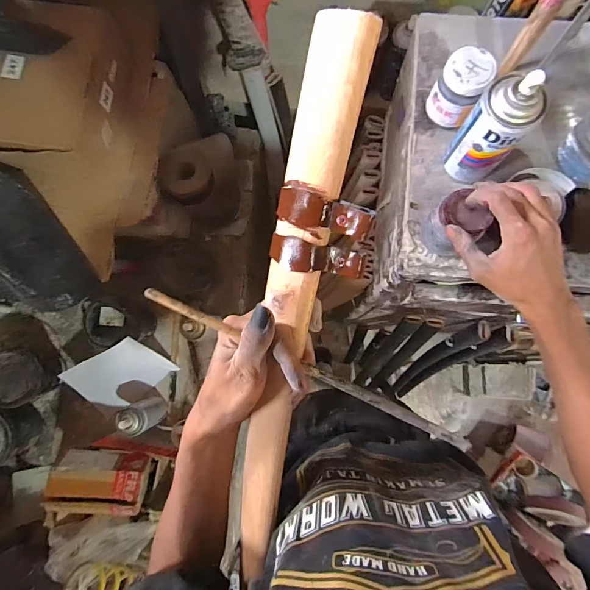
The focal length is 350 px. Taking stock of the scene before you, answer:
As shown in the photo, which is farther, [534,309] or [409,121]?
[409,121]

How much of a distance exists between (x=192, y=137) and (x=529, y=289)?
28.97 inches

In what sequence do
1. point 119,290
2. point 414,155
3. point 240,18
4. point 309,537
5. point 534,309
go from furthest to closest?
point 119,290, point 240,18, point 414,155, point 534,309, point 309,537

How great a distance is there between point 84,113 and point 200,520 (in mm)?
645

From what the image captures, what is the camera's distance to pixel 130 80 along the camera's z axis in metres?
0.67

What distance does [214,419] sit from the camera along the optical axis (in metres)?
0.27

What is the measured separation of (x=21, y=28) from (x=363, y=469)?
78.8 centimetres

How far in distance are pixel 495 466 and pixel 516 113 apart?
1.38 metres

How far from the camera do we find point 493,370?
53.01 inches

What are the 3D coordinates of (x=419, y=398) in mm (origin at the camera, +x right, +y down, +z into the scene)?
(477, 397, 1350)

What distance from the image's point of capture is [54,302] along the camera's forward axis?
2.136ft

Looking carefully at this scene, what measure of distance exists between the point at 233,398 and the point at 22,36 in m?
0.67

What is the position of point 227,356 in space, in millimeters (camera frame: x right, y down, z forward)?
(-50, 46, 264)

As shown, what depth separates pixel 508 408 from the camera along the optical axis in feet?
4.59

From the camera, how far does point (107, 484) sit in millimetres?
682

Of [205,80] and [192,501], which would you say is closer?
[192,501]

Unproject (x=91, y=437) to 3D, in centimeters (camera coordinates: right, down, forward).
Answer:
(-53.2, 37.3, 92.0)

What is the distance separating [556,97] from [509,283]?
335 mm

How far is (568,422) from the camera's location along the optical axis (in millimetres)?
355

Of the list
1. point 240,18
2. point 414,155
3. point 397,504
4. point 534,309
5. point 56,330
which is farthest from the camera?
point 56,330

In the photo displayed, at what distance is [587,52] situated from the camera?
0.52 meters

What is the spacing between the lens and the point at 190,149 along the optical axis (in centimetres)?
70.5
